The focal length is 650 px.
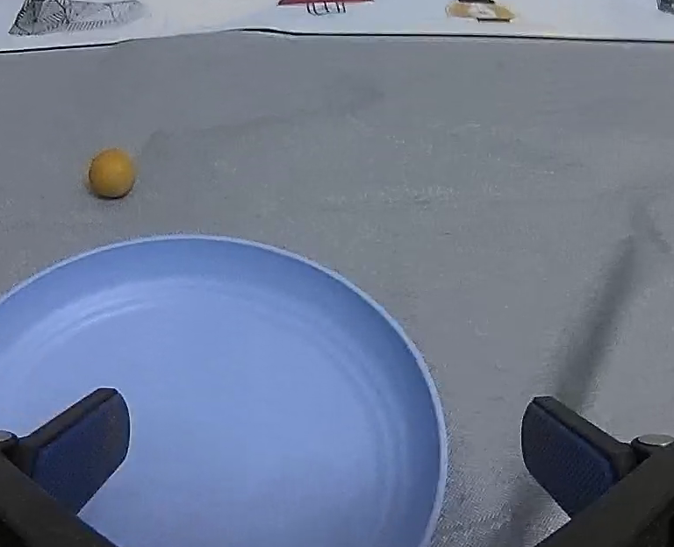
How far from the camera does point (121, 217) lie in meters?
0.322

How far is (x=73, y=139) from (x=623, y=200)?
1.027 ft

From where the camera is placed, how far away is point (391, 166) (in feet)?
1.069

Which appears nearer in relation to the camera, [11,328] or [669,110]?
[11,328]

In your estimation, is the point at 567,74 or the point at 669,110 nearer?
the point at 669,110

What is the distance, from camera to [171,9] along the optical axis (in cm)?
50.7

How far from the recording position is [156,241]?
26.1 cm

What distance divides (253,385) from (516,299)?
4.25 inches

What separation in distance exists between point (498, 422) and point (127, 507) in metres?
0.127

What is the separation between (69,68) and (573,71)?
0.356m

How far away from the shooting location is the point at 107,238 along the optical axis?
31.1cm

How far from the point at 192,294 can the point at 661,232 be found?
205 millimetres

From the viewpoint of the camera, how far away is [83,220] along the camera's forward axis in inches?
12.72

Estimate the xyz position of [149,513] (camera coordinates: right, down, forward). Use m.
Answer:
(-0.061, 0.079, 0.201)

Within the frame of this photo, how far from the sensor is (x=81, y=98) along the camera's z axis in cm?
41.5

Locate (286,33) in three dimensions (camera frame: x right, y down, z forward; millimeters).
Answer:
(-35, -168, 444)

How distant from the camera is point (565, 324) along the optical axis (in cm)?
24.5

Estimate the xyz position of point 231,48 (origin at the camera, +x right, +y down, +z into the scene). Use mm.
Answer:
(-73, -156, 439)

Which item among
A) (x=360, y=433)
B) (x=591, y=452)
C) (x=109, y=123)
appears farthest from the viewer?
(x=109, y=123)

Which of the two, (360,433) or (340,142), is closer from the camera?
(360,433)

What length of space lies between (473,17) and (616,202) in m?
0.207

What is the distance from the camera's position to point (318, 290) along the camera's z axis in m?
0.241

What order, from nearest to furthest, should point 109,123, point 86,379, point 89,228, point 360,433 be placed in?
point 360,433 < point 86,379 < point 89,228 < point 109,123
